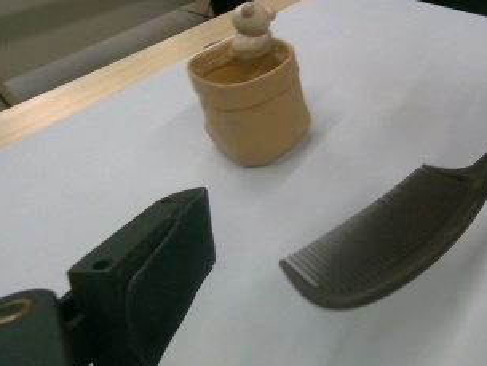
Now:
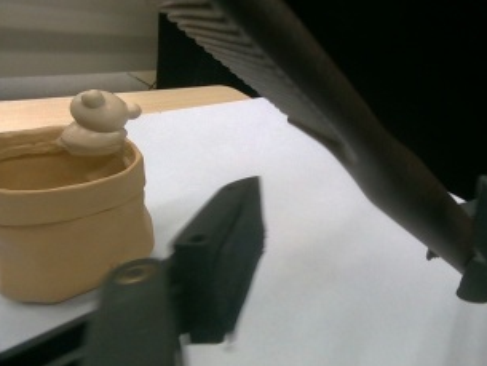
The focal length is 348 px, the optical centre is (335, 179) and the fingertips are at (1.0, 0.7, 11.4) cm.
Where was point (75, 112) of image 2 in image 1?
[238, 24]
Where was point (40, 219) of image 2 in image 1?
[252, 102]
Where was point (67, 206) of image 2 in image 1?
[264, 90]
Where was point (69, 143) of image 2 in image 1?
[240, 50]
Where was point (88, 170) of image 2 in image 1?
[250, 71]
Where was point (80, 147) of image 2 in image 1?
[248, 52]
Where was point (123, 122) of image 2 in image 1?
[267, 25]
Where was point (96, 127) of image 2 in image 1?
[254, 32]
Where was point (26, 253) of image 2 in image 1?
[246, 129]
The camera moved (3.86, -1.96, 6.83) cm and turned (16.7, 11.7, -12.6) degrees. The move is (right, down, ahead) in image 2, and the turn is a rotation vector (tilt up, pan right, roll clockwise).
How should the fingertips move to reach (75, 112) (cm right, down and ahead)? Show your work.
Same point in image 1: (238, 24)
Lens distortion: small
Corrected for the turn = (238, 24) rotated by (-16.7, -11.7, 12.6) degrees = (195, 103)
Disparity in x = 195 - 75 = 120 px
Pixels from centre = 195 - 335 = -140 px
Depth = (focal length * move right - pixels from centre * move ahead) / disparity = (348 * 3.86 - (-140) * 6.83) / 120 = (1343.28 - (-956.2)) / 120 = 2299.48 / 120 = 19.2 cm
Right of the camera ≈ -14.5 cm
Down from the camera ≈ -3.7 cm
Offset = (right, down, depth) - fingertips = (-14.5, -3.7, 19.2) - (1.0, 0.7, 11.4) = (-15.5, -4.4, 7.8) cm
Would the fingertips close on that exact spot? no
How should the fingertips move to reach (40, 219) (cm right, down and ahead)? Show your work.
Same point in image 1: (252, 102)
Lens distortion: small
Corrected for the turn = (252, 102) rotated by (-16.7, -11.7, 12.6) degrees = (185, 178)
Disparity in x = 185 - 40 = 145 px
Pixels from centre = 185 - 335 = -150 px
Depth = (focal length * move right - pixels from centre * move ahead) / disparity = (348 * 3.86 - (-150) * 6.83) / 145 = (1343.28 - (-1024.5)) / 145 = 2367.78 / 145 = 16.3 cm
Right of the camera ≈ -14.0 cm
Down from the camera ≈ 1.9 cm
Offset = (right, down, depth) - fingertips = (-14.0, 1.9, 16.3) - (1.0, 0.7, 11.4) = (-15.0, 1.2, 4.9) cm
Would the fingertips close on that exact spot? no
